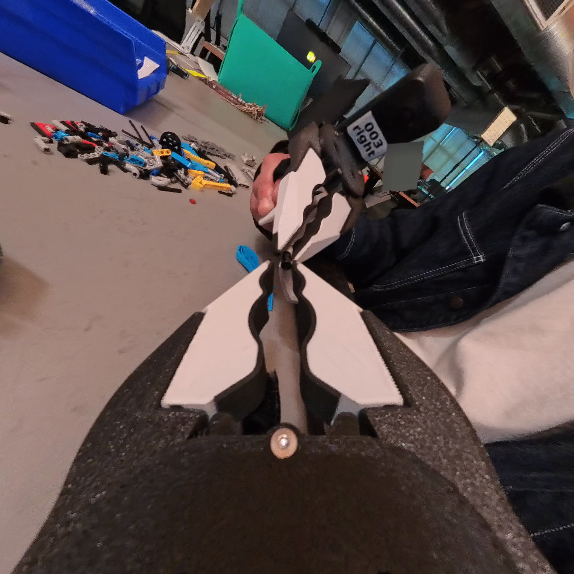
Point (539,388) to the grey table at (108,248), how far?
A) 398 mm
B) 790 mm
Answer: A)
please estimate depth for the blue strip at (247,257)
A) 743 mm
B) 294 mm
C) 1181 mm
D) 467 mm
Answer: B)
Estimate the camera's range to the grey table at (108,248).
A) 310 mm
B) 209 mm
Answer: B)
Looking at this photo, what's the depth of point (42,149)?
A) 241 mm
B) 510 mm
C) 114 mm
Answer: A)
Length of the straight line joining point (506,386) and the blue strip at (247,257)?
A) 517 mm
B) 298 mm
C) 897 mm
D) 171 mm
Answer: B)
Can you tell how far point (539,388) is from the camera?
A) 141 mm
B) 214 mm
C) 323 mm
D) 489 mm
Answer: B)
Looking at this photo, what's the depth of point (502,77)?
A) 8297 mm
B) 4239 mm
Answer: B)
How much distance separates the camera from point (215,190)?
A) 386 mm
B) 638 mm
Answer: A)
